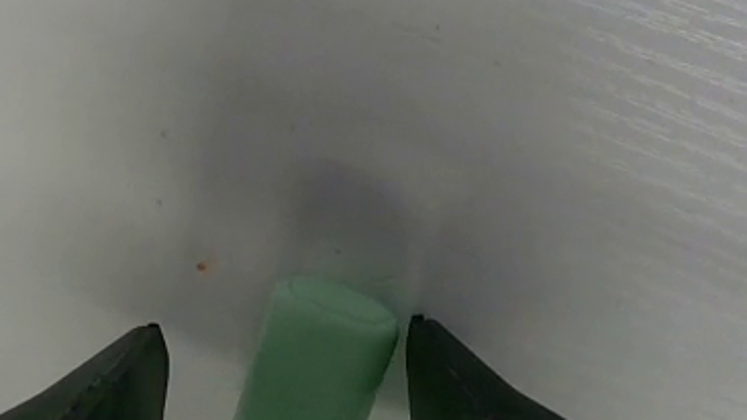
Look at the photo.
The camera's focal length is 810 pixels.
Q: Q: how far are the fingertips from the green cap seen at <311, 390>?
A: Approx. 1.0 centimeters
